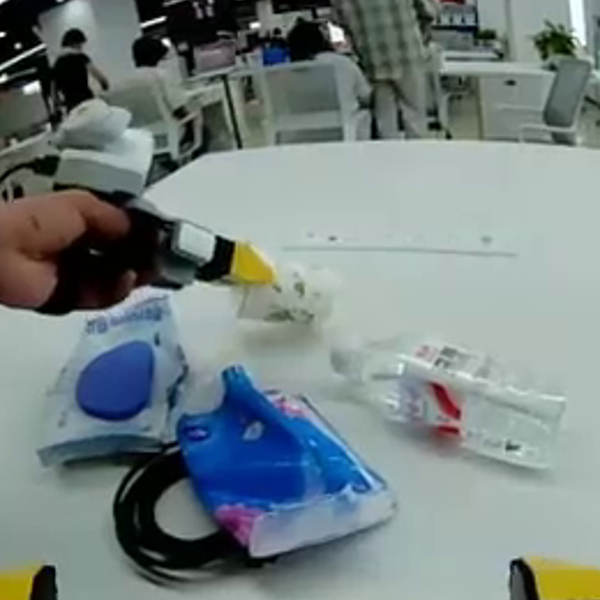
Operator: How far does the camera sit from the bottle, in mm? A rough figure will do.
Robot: 297mm.
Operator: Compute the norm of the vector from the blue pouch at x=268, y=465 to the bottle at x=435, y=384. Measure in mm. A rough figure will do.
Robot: 115mm.
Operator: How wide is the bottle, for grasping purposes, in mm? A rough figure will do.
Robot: 56mm.
